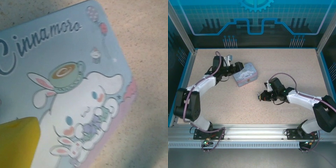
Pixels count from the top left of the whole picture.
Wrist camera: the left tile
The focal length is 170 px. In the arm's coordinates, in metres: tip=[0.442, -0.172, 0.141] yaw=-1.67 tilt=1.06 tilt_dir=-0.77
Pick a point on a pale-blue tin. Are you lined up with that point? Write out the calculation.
Pale-blue tin: at (47, 74)
Where the gripper would land if lowered straight down: (58, 122)
Error right in the picture ≈ -0.014 m
Error up in the picture ≈ 0.035 m
Picture right, in the arm's axes = (cos(yaw), sin(yaw)) = (cos(-1.67), sin(-1.67)) = (-0.099, -0.995)
Picture up, in the arm's axes = (-sin(yaw), cos(yaw)) = (0.995, -0.099)
Move = error right × picture right + error up × picture up = -0.014 × (-0.099, -0.995) + 0.035 × (0.995, -0.099) = (0.036, 0.010) m
Goal = tip + move = (0.442, -0.172) + (0.036, 0.010) = (0.478, -0.162) m
Distance to move = √(0.036² + 0.010²) = 0.037 m
Lined up (within 0.02 m)? 0.037 ≥ 0.02, so no
